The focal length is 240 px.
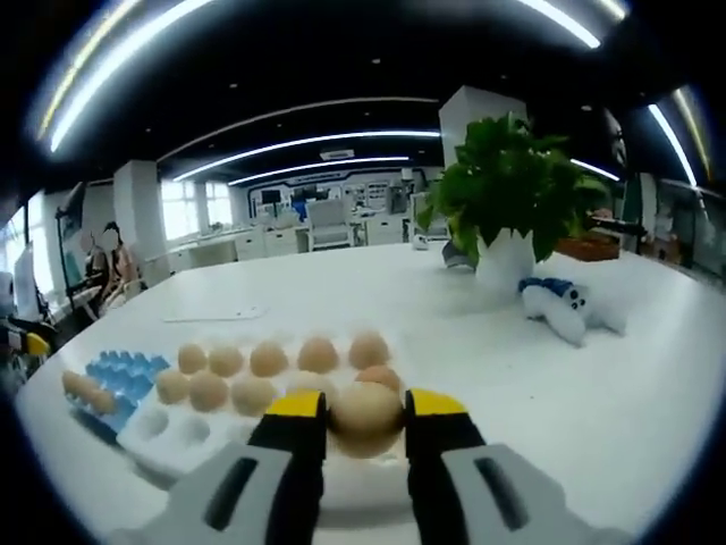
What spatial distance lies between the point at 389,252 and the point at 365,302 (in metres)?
0.454

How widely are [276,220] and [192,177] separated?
449.7cm

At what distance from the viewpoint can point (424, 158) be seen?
18.280ft

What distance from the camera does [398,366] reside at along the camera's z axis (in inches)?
8.46

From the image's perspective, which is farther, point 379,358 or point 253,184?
point 253,184

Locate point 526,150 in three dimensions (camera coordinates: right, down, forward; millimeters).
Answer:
(255, -207, 271)

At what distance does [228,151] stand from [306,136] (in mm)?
1772

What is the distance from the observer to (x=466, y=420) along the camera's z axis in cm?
7.0

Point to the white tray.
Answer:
(158, 434)

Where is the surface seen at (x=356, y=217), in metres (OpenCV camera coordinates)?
(-0.115, -0.766, 2.806)

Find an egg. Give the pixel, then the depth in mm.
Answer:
[365,417], 94 mm

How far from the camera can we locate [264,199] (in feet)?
17.001

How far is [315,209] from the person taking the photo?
7.849 feet

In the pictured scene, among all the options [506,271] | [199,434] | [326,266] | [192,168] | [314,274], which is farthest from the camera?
[192,168]

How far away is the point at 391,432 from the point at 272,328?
12.68 inches

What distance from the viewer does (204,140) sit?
3026mm

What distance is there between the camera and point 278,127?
3.595 m

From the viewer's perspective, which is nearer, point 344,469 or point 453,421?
point 453,421

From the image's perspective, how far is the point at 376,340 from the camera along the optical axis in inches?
8.76
